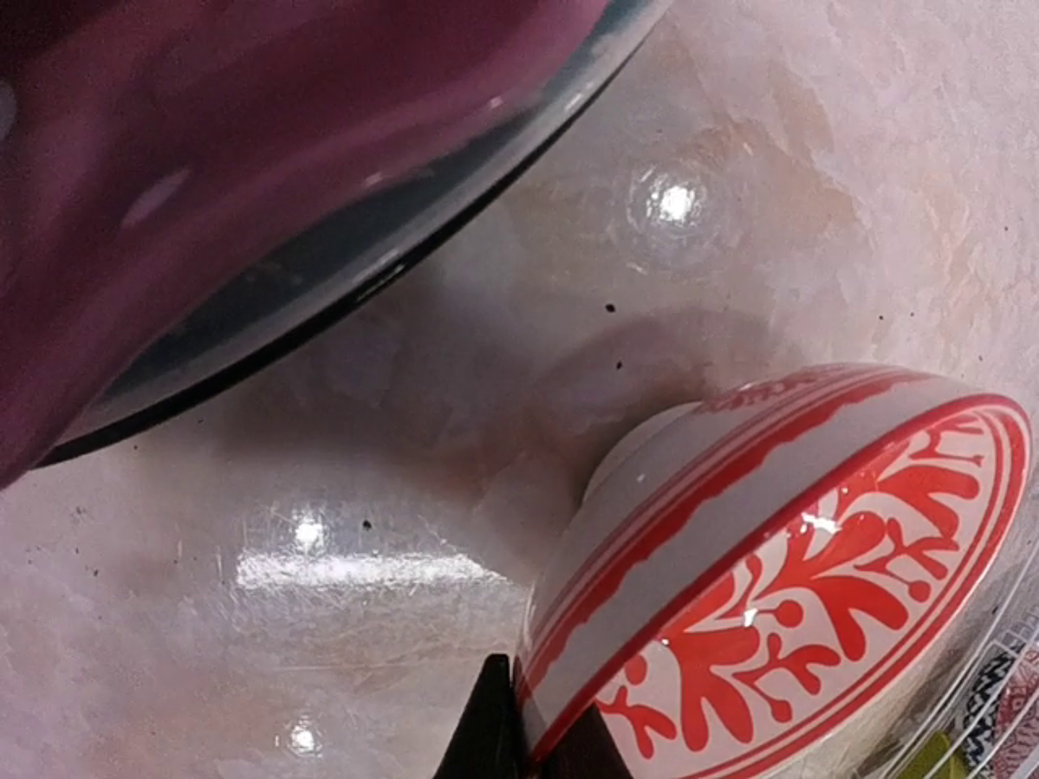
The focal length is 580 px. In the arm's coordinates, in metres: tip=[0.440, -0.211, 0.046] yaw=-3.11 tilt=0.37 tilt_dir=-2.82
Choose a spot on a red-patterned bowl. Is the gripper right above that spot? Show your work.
Red-patterned bowl: pixel (744, 593)
Going straight down, the gripper lands at: (471, 565)
Error right in the image ≈ 0.064 m
Error up in the image ≈ -0.014 m
Image right, in the arm's axes = (cos(yaw), sin(yaw)) = (cos(-3.11), sin(-3.11)) = (-1.000, -0.032)
Image up, in the arm's axes = (-sin(yaw), cos(yaw)) = (0.032, -1.000)
Move = error right · image right + error up · image up = 0.064 · (-1.000, -0.032) + (-0.014) · (0.032, -1.000) = (-0.064, 0.012) m
Target = tip + move = (0.440, -0.211) + (-0.064, 0.012) = (0.376, -0.199) m
Length of the move = √((-0.064)² + 0.012²) = 0.065 m
Lined up (within 0.02 m)? 0.065 ≥ 0.02, so no
